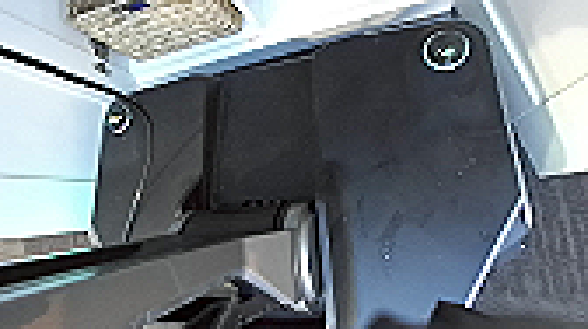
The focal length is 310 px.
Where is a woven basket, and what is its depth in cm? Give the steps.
Position in the image: (155, 22)
Endpoints: (82, 31), (239, 31)
Apparent size = 239 - 82 = 157 px
Real size: about 32.5 cm
Depth = focal length * real size / apparent size = 310 * 32.5 / 157 = 64.2 cm
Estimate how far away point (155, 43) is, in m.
0.70
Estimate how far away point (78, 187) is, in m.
0.62
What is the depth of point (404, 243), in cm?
36.4
